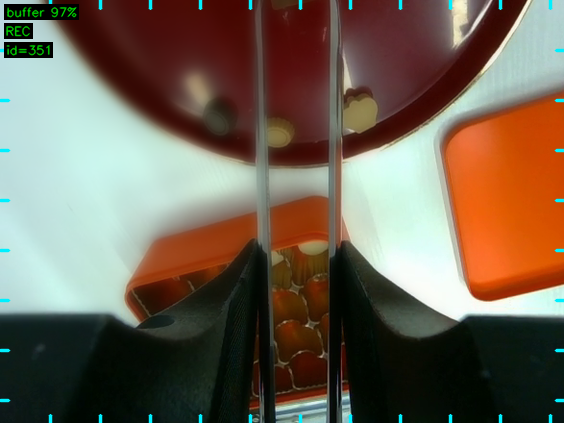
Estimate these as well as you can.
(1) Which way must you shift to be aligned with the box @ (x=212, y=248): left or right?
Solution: left
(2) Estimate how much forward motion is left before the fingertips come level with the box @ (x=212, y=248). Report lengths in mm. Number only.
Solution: 81
